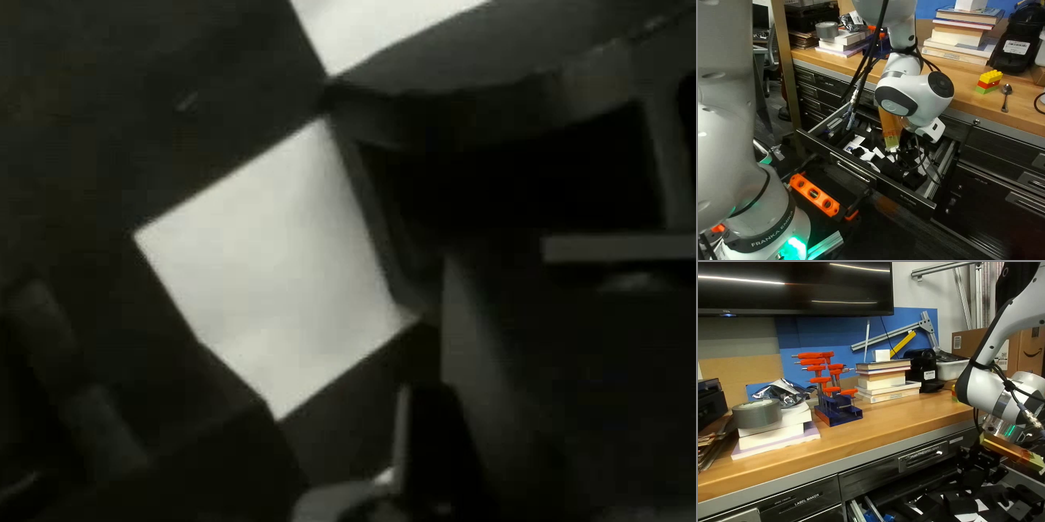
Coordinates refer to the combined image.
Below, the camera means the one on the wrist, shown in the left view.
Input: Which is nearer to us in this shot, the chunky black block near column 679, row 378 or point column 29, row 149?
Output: chunky black block near column 679, row 378
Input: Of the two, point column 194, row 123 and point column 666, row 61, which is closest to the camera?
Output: point column 666, row 61
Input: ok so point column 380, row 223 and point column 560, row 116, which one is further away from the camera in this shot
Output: point column 380, row 223
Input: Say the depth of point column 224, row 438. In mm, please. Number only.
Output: 162
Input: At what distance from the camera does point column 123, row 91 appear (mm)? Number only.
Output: 183
